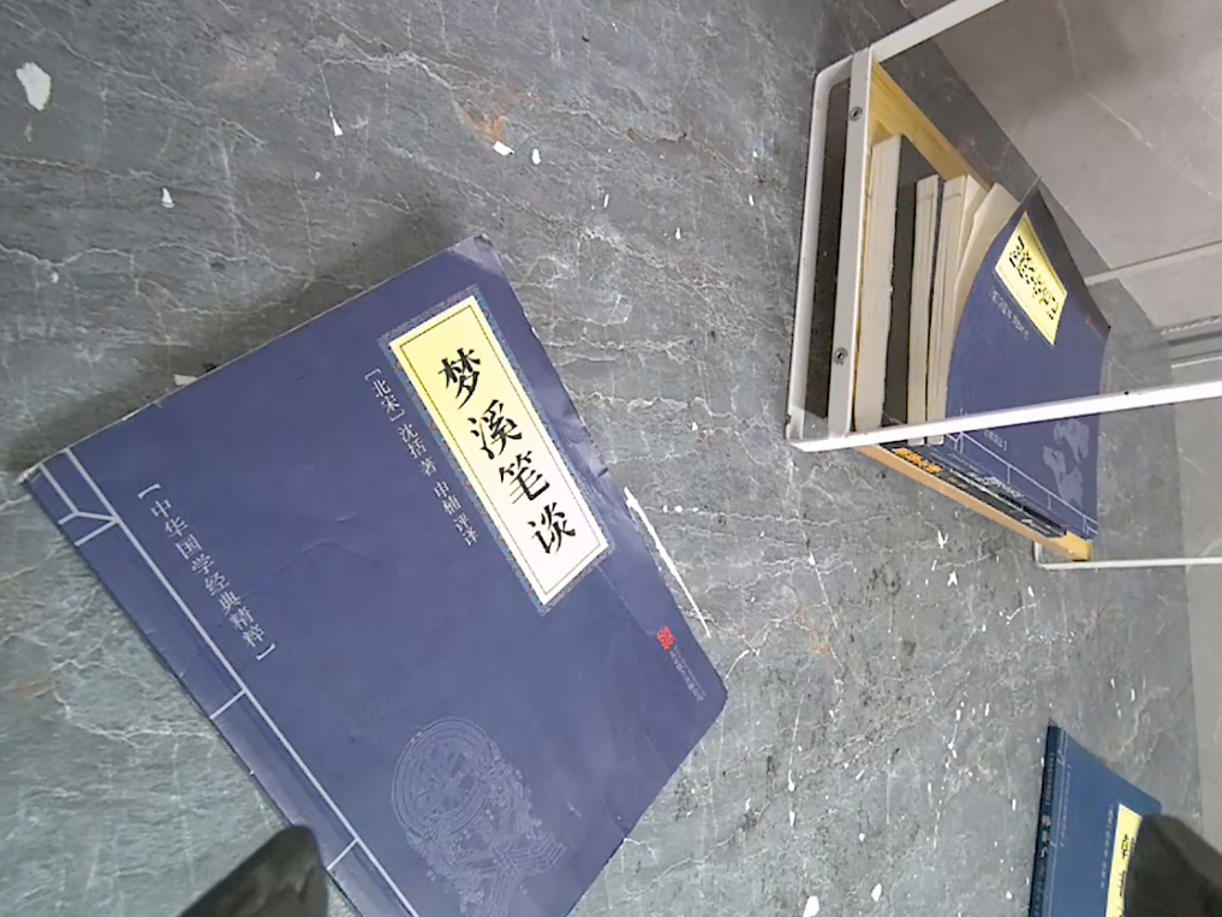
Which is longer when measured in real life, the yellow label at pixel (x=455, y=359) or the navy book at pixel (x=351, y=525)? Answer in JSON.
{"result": "navy book"}
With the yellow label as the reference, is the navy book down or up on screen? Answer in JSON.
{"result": "down"}
